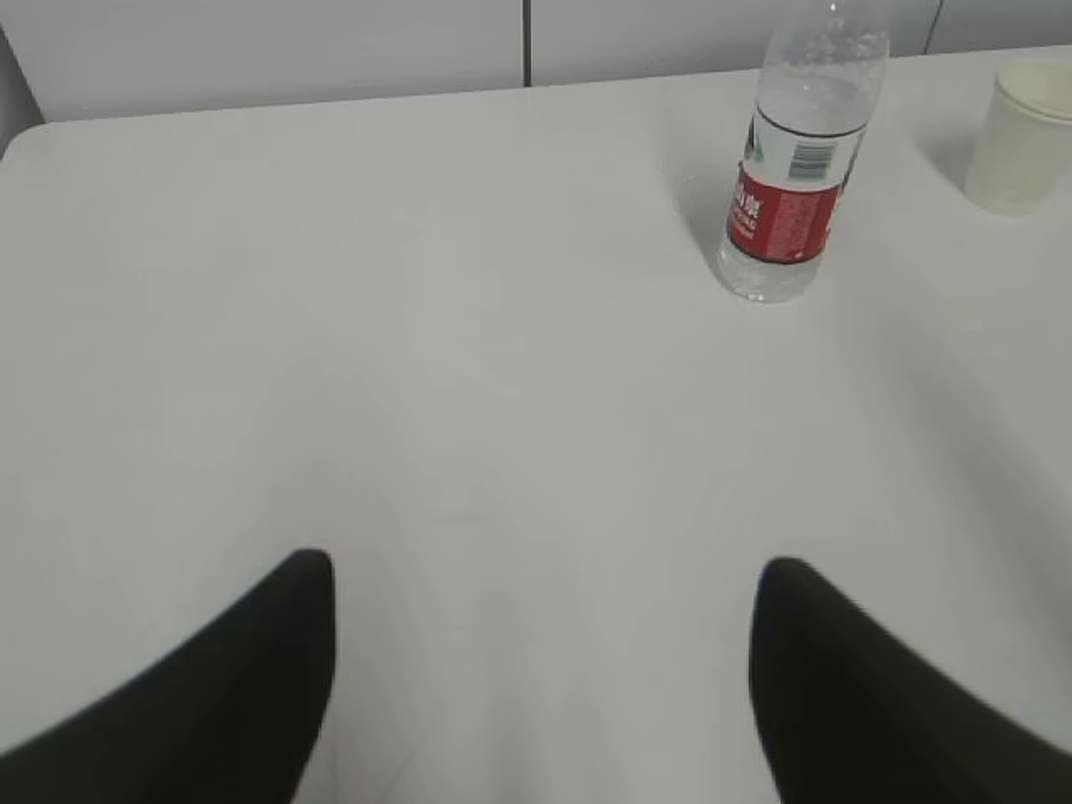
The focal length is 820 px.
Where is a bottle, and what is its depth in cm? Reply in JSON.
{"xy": [824, 66], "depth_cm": 41.3}
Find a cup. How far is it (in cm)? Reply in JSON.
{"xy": [1025, 143], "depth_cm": 55.2}
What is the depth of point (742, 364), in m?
0.50
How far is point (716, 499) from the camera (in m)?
0.43
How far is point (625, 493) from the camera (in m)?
0.43
